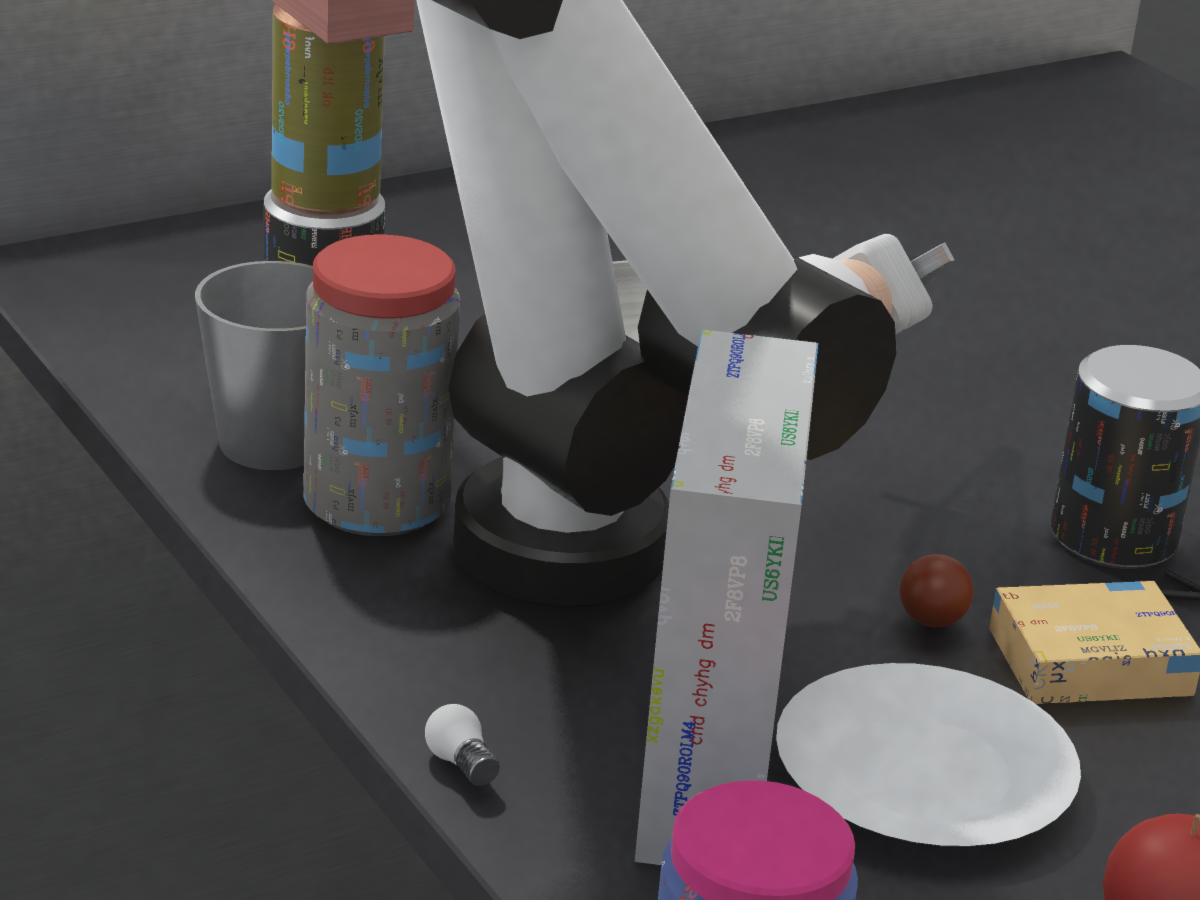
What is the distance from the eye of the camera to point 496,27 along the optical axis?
1.178 meters

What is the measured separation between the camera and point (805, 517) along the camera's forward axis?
149.8 centimetres

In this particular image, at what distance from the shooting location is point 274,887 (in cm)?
214.4

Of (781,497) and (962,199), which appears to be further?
(962,199)

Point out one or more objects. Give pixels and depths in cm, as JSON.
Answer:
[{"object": "cup", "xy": [257, 359], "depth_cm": 145.4}, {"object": "box", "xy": [726, 573], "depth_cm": 112.8}]

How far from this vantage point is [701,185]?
4.126 ft

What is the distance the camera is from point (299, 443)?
1497 mm

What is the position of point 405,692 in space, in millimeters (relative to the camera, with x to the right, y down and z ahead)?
(-100, 124, 1319)

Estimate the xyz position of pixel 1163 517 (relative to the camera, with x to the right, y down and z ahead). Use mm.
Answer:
(318, 38, 1456)

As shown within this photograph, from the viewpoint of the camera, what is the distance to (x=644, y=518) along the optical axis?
55.77 inches

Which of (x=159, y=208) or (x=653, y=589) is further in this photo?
(x=159, y=208)

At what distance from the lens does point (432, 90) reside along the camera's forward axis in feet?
6.102

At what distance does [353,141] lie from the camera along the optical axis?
1530 mm

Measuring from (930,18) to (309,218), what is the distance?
724 mm

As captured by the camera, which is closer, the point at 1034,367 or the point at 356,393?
the point at 356,393

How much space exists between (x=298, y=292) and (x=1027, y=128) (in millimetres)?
752

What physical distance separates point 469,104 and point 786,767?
0.357 m

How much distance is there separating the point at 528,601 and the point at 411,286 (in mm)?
181
